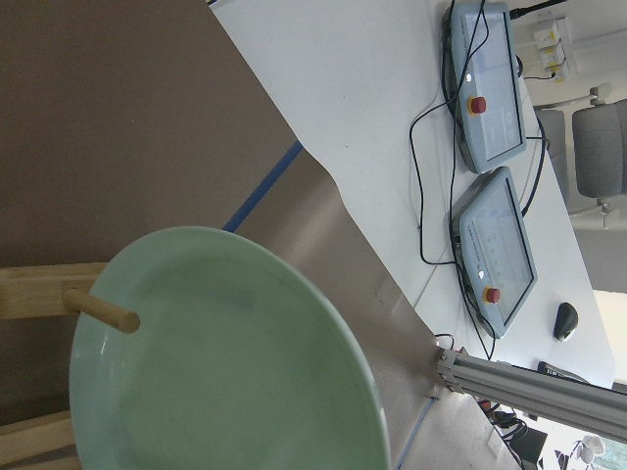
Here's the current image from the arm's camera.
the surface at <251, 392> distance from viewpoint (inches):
8.3
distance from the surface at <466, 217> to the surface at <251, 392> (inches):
27.1
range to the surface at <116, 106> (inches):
13.1
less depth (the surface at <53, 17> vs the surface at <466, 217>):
surface at <53, 17>
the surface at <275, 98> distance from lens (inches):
22.0
